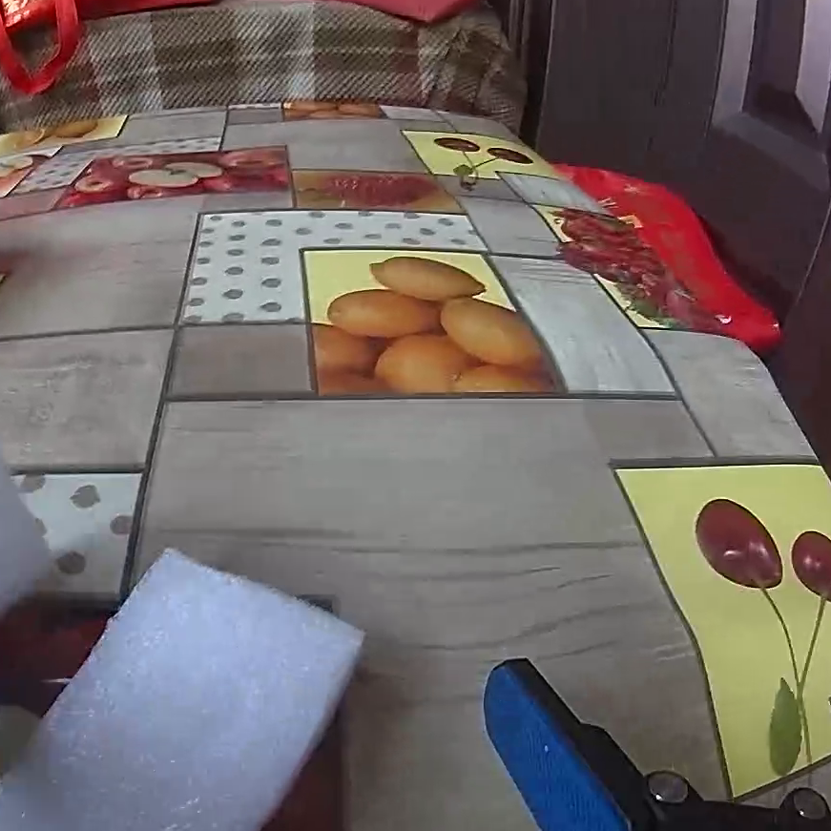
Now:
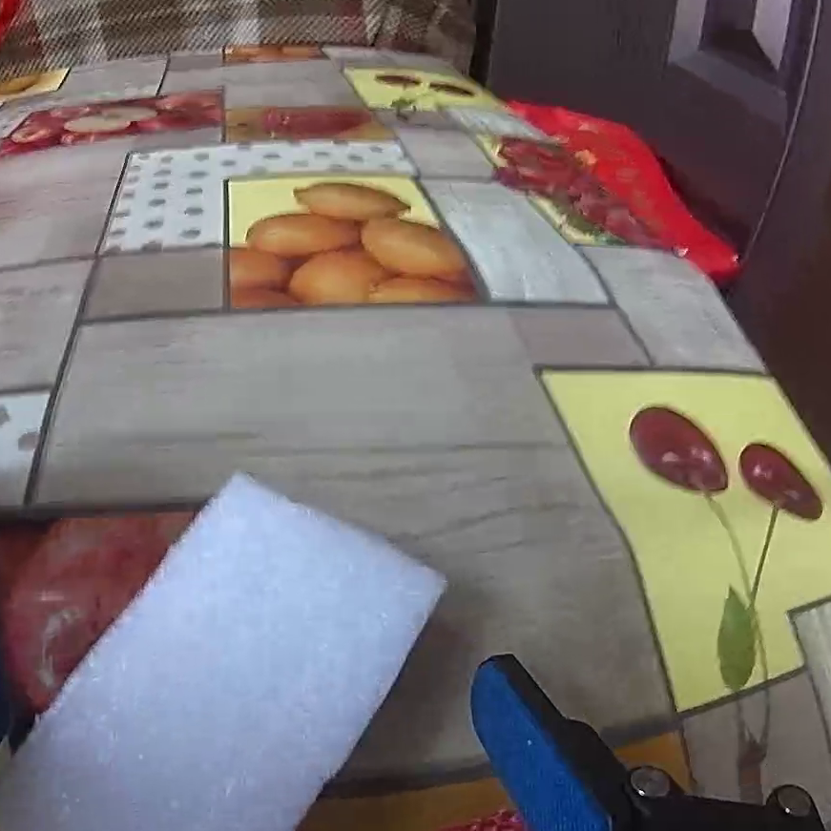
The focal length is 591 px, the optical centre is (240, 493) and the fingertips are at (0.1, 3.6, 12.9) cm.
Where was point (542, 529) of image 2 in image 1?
[618, 631]
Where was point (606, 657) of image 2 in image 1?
[673, 751]
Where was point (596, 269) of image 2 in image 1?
[661, 356]
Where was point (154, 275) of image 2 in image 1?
[238, 351]
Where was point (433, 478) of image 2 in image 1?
[519, 580]
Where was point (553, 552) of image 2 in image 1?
[627, 655]
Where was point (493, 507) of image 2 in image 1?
[574, 609]
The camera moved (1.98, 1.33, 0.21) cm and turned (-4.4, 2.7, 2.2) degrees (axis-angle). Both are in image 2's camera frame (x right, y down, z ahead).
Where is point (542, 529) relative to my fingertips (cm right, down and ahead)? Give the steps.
Same point in image 1: (618, 631)
Lens distortion: too large to triangulate
Estimated depth ≈ 13.9 cm
Right of the camera ≈ 7.9 cm
Down from the camera ≈ 0.9 cm
Offset = (right, down, depth) - fingertips = (7.9, 0.9, 13.9) - (0.1, 3.6, 12.9) = (7.8, -2.7, 1.0) cm
Between the fingers? no
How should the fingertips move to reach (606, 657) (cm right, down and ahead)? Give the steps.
Same point in image 1: (673, 751)
Lens distortion: too large to triangulate
Estimated depth ≈ 11.7 cm
Right of the camera ≈ 8.7 cm
Down from the camera ≈ 3.9 cm
Offset = (right, down, depth) - fingertips = (8.7, 3.9, 11.7) - (0.1, 3.6, 12.9) = (8.6, 0.3, -1.2) cm
Between the fingers? no
